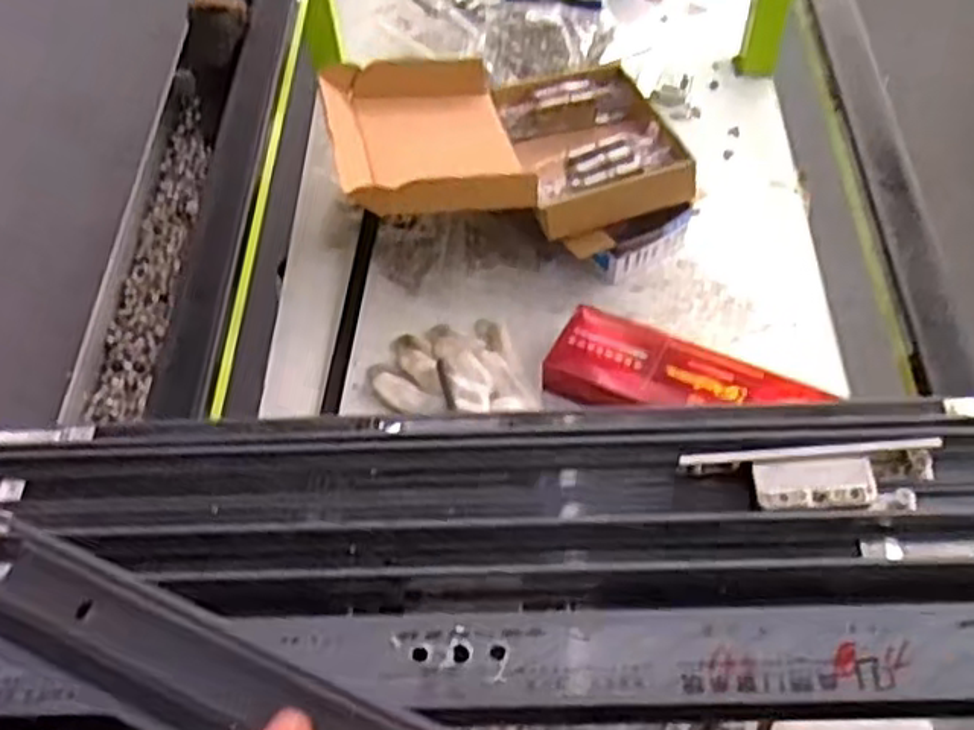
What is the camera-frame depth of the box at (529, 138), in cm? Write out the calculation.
Opposite edges: (330, 140), (692, 157)
Physical size across the line of sight ≈ 39.8 cm
Size in the image = sqrt((692 - 330)^2 + (157 - 140)^2) = 362 px
Focal length ≈ 940 px
Distance = focal length * physical size / size in the image = 940 * 39.8 / 362 = 103.3 cm
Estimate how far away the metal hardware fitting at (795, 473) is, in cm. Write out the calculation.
Opposite edges: (678, 463), (943, 444)
Physical size across the line of sight ≈ 16.3 cm
Size in the image = sqrt((943 - 678)^2 + (463 - 444)^2) = 266 px
Distance = focal length * physical size / size in the image = 940 * 16.3 / 266 = 57.6 cm
